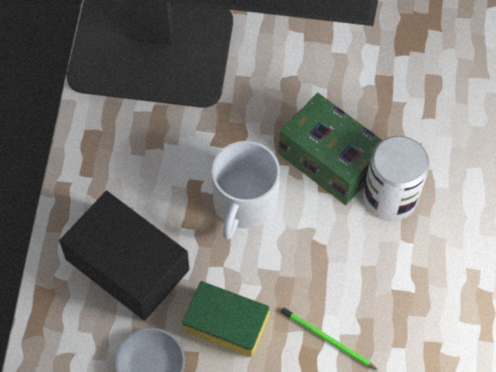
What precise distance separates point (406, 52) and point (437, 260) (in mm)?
321

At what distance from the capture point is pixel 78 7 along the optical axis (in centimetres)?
246.5

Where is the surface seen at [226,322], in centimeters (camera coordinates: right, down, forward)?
(-2.7, 17.0, 145.8)

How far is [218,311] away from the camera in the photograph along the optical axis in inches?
57.63

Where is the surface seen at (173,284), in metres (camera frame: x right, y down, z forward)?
(-0.096, 0.127, 1.502)

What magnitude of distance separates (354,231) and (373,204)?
0.047 m

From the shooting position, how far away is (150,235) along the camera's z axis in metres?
1.474

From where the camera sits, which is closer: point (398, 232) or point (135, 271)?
point (135, 271)

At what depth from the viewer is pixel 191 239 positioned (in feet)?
5.066

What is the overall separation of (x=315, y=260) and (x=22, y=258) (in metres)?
0.856

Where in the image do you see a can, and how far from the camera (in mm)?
(395, 177), 1464 mm

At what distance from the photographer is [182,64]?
64.95 inches

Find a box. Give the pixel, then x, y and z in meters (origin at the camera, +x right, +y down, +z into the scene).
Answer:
(125, 255), at (-0.154, 0.087, 1.462)

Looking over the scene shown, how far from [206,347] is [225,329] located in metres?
0.045

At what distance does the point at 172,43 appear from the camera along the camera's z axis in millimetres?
1665

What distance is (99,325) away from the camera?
1.491m

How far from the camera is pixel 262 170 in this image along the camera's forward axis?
61.74 inches

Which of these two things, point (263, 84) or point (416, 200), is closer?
point (416, 200)
